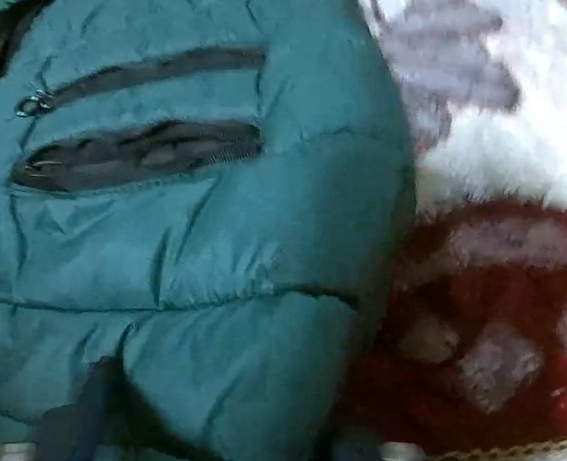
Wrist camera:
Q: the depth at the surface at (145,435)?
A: The estimated depth of the surface at (145,435) from the camera is 9.4 centimeters.
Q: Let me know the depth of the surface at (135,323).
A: From the viewpoint of this photo, the surface at (135,323) is 11.0 centimeters away.
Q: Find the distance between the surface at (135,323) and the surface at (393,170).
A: The real-world distance between the surface at (135,323) and the surface at (393,170) is approximately 8.4 centimeters.
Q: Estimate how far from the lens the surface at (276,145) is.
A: The camera sees the surface at (276,145) at a depth of 12.2 centimeters.
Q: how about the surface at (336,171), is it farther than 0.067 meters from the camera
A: Yes.
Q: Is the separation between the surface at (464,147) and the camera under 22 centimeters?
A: Yes.
